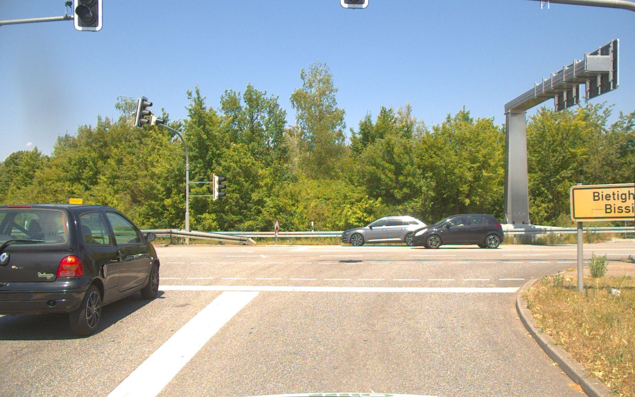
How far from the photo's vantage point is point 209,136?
38.2 meters

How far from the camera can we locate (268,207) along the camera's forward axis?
116 ft

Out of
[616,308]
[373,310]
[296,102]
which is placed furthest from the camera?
[296,102]

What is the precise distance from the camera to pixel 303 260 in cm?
1526

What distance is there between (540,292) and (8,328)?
23.3ft

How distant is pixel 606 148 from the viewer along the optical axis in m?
37.1

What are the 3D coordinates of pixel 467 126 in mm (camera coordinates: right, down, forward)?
(9362, -4206, 34500)

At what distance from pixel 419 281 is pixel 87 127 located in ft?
161

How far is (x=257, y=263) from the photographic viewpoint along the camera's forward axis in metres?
14.1

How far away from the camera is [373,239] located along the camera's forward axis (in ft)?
91.9

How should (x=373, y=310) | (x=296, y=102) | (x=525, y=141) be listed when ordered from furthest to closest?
1. (x=296, y=102)
2. (x=525, y=141)
3. (x=373, y=310)

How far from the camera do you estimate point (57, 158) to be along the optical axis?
5246 cm

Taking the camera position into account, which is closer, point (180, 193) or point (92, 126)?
point (180, 193)

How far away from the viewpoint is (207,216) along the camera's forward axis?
35.9m

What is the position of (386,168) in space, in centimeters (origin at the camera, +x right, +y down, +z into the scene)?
(403, -161, 3399)

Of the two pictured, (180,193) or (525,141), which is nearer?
(180,193)

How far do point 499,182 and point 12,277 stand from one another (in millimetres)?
37055

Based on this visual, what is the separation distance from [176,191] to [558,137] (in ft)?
85.8

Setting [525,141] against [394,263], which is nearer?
[394,263]

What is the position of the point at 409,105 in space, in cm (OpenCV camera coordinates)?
(1058, -1035, 6487)

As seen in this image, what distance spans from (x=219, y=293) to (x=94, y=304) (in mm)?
3122

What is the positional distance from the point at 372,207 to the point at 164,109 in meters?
23.0

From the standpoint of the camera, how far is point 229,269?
12662mm
